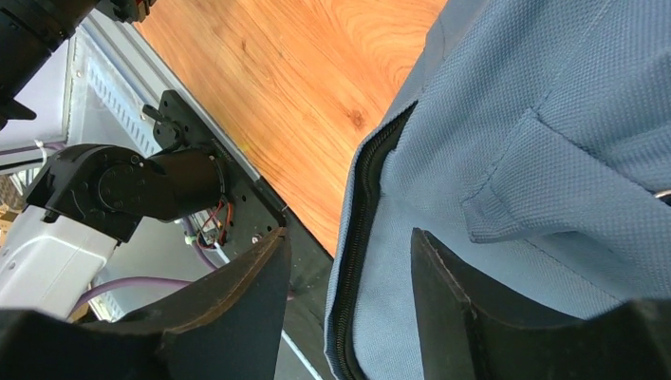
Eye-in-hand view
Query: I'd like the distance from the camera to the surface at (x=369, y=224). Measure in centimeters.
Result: About 20.1 centimeters
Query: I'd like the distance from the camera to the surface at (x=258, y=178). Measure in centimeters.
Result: About 39.1 centimeters
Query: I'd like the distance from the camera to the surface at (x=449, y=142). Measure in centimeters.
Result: About 14.5 centimeters
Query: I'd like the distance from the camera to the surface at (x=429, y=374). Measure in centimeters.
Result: About 10.8 centimeters
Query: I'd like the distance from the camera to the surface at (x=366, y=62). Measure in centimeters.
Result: About 28.4 centimeters
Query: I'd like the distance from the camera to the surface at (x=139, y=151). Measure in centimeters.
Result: About 51.3 centimeters
